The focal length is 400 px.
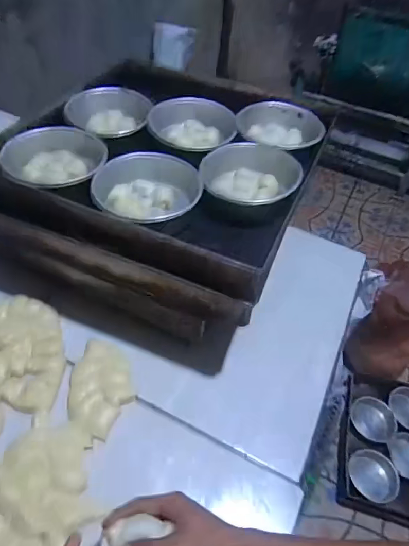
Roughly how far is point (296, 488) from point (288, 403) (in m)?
0.126

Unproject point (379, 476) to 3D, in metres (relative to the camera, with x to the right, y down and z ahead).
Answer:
(0.596, 0.692, 1.371)

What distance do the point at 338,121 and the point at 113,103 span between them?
205.4 cm

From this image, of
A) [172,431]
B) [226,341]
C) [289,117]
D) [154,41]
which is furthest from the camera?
[154,41]

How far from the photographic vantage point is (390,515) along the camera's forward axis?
52.69 inches

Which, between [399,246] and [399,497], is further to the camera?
[399,246]

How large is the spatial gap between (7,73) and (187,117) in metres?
1.110

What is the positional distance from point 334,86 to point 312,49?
1.001ft

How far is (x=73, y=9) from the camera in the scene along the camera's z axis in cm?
166.4

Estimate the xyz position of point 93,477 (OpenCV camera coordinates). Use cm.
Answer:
(-14.8, 27.3, 53.0)

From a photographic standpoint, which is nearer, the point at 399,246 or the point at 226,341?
the point at 226,341

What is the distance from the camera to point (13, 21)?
1.405m

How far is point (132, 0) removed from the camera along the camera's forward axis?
196.8 cm

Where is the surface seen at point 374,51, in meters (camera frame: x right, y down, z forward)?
(0.910, -1.181, 2.174)

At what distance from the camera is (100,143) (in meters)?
0.640

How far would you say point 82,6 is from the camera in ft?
5.578

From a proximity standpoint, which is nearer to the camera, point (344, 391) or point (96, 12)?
point (344, 391)

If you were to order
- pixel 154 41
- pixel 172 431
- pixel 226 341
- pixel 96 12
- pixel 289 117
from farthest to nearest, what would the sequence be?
pixel 154 41
pixel 96 12
pixel 289 117
pixel 226 341
pixel 172 431

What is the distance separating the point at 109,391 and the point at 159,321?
0.428ft

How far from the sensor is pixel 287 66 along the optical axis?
241.9 centimetres

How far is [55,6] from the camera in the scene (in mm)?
1570

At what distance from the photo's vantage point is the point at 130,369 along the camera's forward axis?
643 mm

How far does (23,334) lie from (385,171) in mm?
2418
